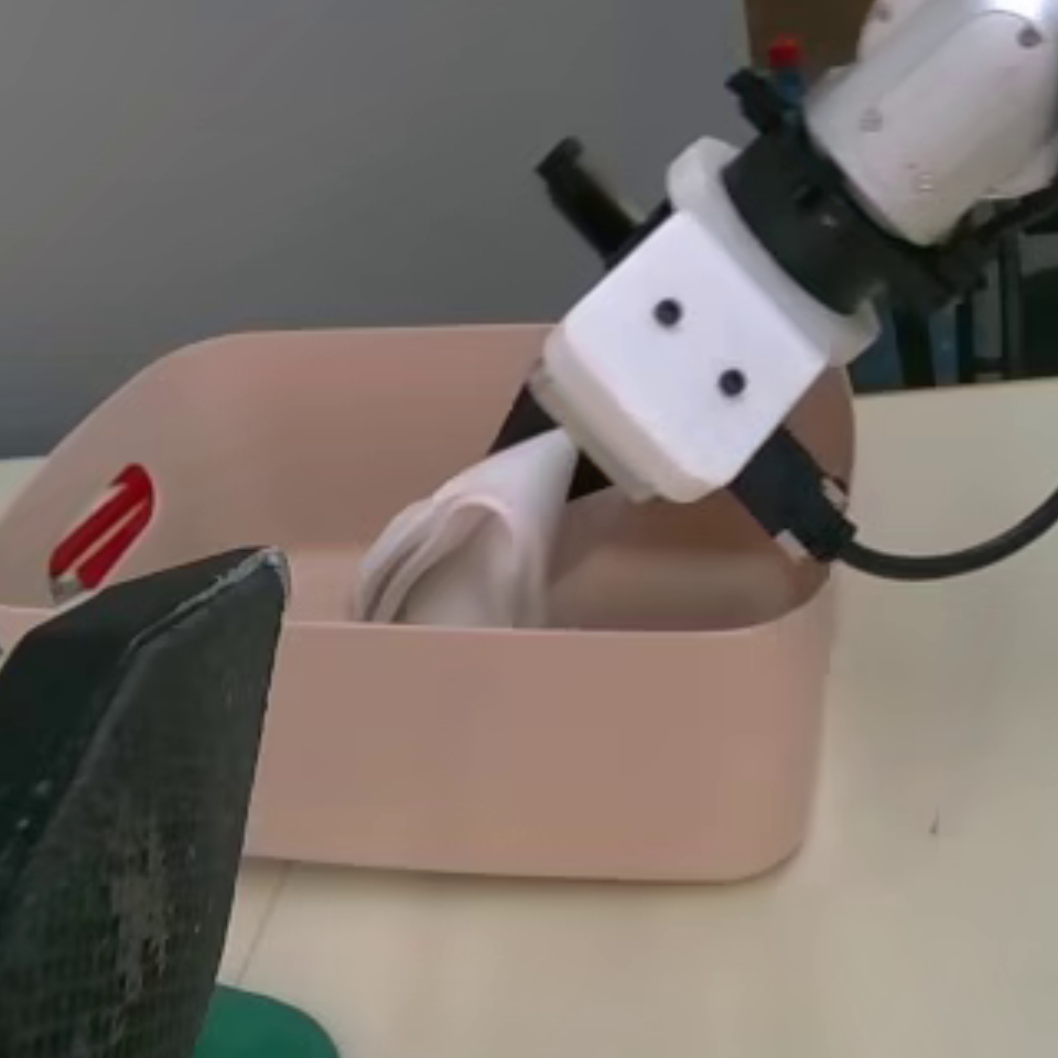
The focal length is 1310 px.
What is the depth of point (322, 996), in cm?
35.5
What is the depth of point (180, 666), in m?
0.078
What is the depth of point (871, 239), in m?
0.289
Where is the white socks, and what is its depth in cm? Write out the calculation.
Pixel: (447, 567)
Endpoints: (399, 513), (555, 544)
Size in pixels = √((555 − 399)² + (544 − 513)²) = 159 px
Real size ≈ 4.4 cm
Distance from the camera = focal length × real size / size in pixels = 1310 × 4.4 / 159 = 36.3 cm
